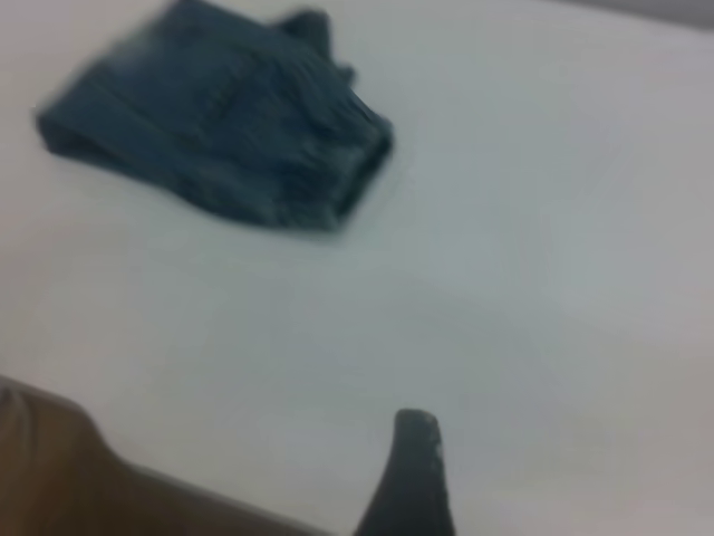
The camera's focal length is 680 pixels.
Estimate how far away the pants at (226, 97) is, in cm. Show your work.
Real span ≈ 26.9 cm
Opposite edges: (108, 52), (384, 158)
Span in the image = sqrt((384 - 108)^2 + (158 - 52)^2) = 296 px
Distance from the camera = focal length * real span / span in the image = 680 * 26.9 / 296 = 61.8 cm
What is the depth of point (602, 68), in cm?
67.1
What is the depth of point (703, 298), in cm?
51.3
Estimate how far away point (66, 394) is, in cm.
46.4
